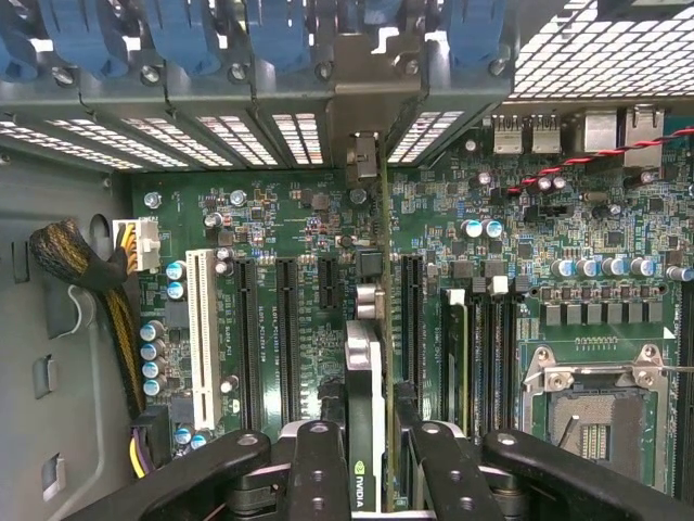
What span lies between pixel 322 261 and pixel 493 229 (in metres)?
0.085

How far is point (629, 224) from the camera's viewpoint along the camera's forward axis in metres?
0.213

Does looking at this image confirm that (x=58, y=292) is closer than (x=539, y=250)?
Yes

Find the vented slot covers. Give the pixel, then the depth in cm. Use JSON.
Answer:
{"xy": [217, 137], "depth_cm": 13.9}

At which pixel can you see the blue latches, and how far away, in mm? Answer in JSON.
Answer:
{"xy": [278, 33], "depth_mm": 86}

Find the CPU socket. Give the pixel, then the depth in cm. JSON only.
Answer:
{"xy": [591, 418], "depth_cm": 21.8}

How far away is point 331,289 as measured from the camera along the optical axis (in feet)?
0.680

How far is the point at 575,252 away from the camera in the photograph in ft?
0.700

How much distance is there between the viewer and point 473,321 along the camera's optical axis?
21.2cm

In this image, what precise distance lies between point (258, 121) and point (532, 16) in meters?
0.075

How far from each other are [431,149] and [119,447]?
0.650ft

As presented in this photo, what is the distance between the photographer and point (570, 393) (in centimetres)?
21.7

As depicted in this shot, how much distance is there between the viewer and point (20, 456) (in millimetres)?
142

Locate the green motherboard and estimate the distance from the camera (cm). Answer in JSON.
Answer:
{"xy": [270, 217], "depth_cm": 21.0}

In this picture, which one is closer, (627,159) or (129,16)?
(129,16)

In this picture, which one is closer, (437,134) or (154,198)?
(437,134)

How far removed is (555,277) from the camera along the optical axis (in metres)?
0.214

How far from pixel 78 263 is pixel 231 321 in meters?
0.081

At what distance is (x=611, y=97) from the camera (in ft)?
0.567

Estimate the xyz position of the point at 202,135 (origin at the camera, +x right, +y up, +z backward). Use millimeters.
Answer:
(-45, 41, -134)

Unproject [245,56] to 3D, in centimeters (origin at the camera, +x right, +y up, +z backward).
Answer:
(-2.3, 4.8, -9.8)
